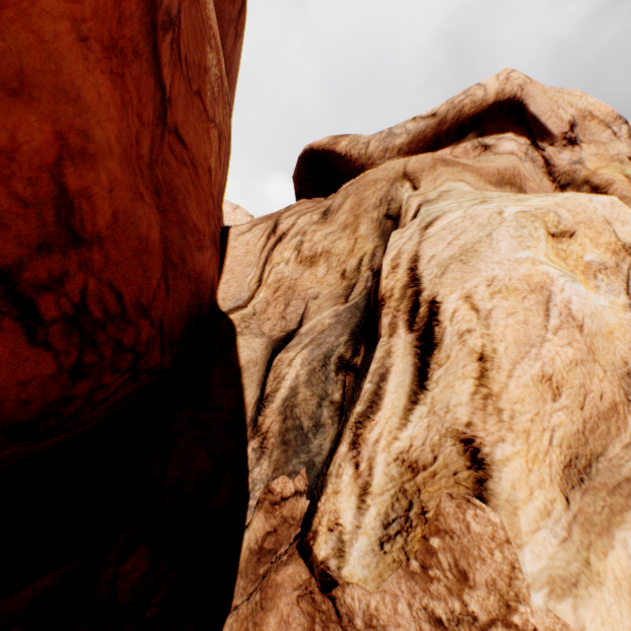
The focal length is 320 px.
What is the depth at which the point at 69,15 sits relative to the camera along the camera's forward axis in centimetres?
180

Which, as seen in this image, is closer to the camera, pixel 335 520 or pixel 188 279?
pixel 335 520

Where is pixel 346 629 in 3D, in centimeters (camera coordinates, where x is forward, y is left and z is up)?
(250, -25, -249)

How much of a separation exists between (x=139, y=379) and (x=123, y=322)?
3.79 feet

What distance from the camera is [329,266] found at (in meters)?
6.22

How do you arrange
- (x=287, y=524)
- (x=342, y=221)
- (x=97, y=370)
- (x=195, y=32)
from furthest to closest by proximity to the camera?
(x=342, y=221) → (x=195, y=32) → (x=287, y=524) → (x=97, y=370)

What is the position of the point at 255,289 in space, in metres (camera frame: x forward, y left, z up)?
(6.39, 1.21, 0.53)

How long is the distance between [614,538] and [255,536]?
137 inches

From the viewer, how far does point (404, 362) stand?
10.3 feet

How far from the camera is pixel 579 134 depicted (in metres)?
8.41

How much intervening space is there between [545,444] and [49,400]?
15.7 feet

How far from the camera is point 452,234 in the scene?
3814 mm

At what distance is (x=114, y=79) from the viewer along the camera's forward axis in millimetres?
2328

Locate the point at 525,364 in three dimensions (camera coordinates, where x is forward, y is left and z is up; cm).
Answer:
(285, -189, -44)

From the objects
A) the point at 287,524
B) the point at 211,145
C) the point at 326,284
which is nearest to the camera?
the point at 287,524

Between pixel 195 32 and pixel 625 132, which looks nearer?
pixel 195 32

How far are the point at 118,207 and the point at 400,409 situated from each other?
3.15 meters

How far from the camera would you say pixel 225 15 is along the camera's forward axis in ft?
23.3

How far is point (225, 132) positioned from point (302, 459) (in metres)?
5.89

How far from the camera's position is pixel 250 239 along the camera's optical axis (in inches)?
291

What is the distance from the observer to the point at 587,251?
4199mm

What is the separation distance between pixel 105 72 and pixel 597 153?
1110cm

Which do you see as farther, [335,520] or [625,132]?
[625,132]
